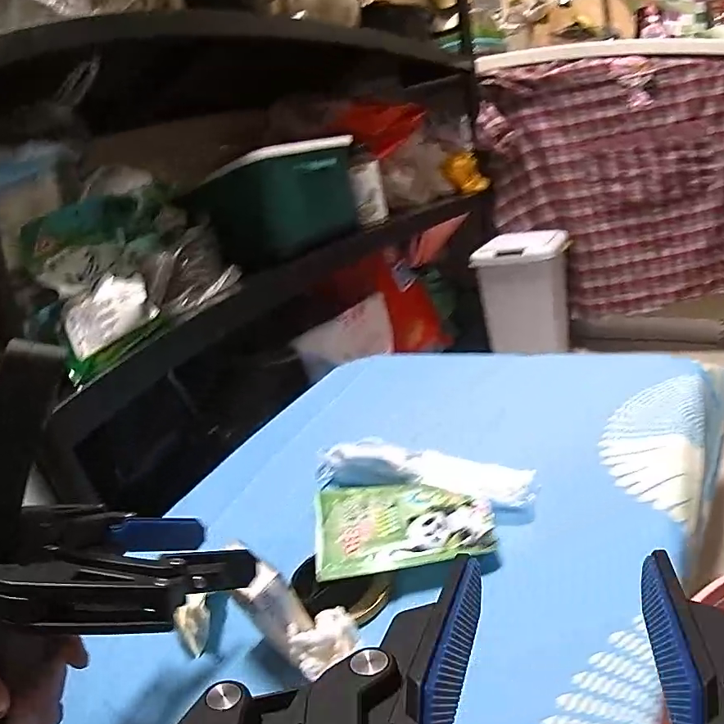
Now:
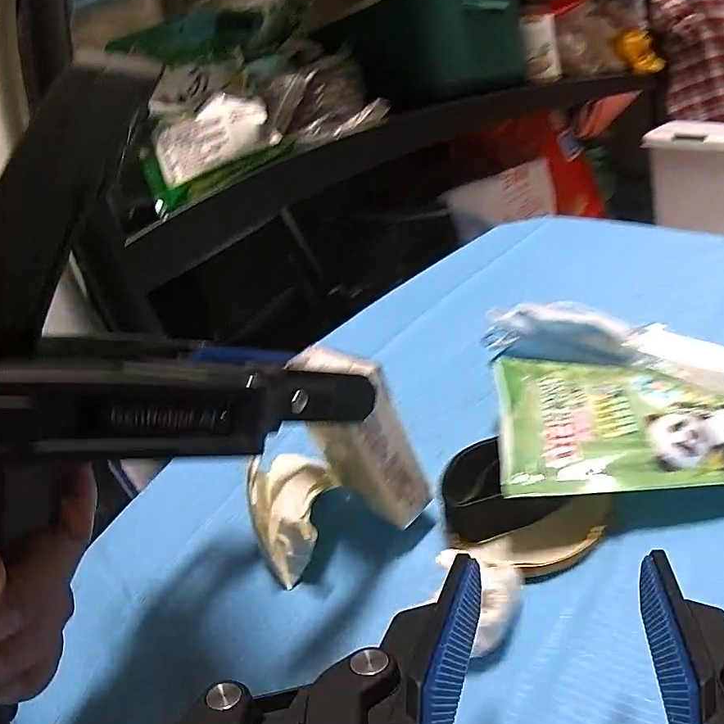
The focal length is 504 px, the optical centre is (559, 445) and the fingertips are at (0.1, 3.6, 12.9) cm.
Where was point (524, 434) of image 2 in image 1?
[329, 541]
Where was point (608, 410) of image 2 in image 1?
[384, 517]
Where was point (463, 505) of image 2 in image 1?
[312, 599]
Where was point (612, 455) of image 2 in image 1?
[382, 547]
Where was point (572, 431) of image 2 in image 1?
[359, 534]
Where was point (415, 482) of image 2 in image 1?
[276, 596]
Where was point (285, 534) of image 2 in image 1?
[191, 618]
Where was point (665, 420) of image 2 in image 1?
[420, 519]
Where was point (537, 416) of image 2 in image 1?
[338, 528]
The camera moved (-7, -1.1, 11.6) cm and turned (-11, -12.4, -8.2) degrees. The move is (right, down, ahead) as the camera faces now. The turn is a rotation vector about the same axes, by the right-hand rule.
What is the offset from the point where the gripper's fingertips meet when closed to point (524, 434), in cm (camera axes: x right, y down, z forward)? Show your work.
Same point in image 1: (329, 541)
Lens distortion: too large to triangulate
Depth ≈ 21.7 cm
Right of the camera = (x − centre x) × depth / focal length = (524 − 559) × 21.7 / 504 = -1.5 cm
Down from the camera = (y − centre y) × depth / focal length = (434 − 445) × 21.7 / 504 = -0.5 cm
Offset = (right, down, depth) − fingertips = (-1.5, -0.5, 21.7) − (0.1, 3.6, 12.9) = (-1.6, -4.1, 8.8) cm
If I closed now, would that point be between the fingertips? no
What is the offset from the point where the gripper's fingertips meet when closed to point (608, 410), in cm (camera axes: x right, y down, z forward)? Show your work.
Same point in image 1: (384, 517)
Lens distortion: too large to triangulate
Depth ≈ 23.0 cm
Right of the camera = (x − centre x) × depth / focal length = (608 − 559) × 23.0 / 504 = 2.2 cm
Down from the camera = (y − centre y) × depth / focal length = (410 − 445) × 23.0 / 504 = -1.6 cm
Offset = (right, down, depth) − fingertips = (2.2, -1.6, 23.0) − (0.1, 3.6, 12.9) = (2.1, -5.2, 10.1) cm
If I closed now, would that point be between the fingertips? no
